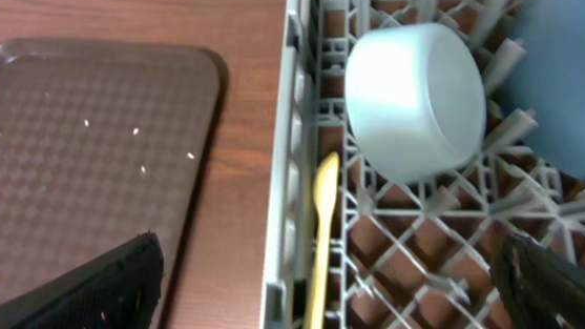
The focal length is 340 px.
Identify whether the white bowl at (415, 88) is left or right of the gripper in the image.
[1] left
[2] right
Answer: 2
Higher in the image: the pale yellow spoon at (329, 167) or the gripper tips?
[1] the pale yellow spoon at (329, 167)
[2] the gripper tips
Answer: 1
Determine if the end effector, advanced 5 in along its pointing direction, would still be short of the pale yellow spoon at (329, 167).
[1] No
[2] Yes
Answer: 2
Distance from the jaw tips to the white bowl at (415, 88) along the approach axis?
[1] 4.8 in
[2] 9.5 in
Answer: 1
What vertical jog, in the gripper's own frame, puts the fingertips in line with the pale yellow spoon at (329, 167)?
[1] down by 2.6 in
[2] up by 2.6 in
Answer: 1
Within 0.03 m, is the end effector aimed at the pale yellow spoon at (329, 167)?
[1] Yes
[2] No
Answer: 2
